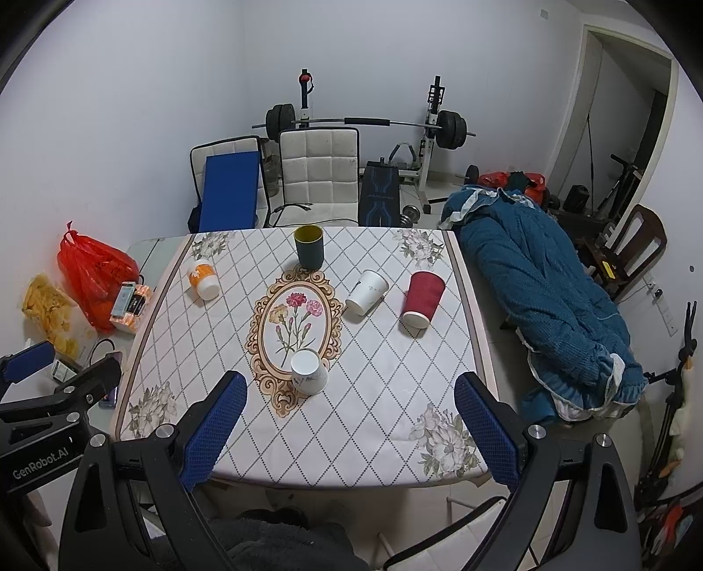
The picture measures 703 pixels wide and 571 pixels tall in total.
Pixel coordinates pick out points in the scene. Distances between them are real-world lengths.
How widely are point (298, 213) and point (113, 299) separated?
0.958 meters

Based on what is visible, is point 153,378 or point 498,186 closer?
point 153,378

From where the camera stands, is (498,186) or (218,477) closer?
(218,477)

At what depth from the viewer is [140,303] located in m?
0.643

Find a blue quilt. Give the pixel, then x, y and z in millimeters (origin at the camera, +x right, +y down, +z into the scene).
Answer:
(549,299), at (1043, 5, 1109)

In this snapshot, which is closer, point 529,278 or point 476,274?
point 529,278

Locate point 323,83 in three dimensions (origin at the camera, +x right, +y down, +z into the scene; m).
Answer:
(-0.178, -1.710, 1.661)

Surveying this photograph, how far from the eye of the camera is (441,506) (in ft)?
3.009

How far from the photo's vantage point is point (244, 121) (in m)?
1.869

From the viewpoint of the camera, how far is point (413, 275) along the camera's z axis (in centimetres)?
67.4

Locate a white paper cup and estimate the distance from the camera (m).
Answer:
(367, 292), 0.630 m

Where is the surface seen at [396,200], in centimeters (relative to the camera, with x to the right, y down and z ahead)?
(37.8, -73.3, 192.1)

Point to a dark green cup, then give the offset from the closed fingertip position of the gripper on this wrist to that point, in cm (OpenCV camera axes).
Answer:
(309, 246), offset (-8.9, -16.2, 51.7)

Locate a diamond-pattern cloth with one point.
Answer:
(373, 395)

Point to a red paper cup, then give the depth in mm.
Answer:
(422, 299), 606 mm

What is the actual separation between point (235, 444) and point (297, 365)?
0.705 ft

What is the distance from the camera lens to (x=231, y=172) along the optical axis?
1086 millimetres

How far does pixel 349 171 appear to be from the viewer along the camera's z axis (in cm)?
118.7

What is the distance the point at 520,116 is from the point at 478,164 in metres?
0.728

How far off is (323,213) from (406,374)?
3.303ft

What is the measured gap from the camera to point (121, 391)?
481 mm

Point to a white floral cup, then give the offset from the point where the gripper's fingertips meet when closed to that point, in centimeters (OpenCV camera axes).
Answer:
(308, 371), offset (-6.7, 9.4, 33.9)

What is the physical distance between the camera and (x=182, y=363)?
546 mm
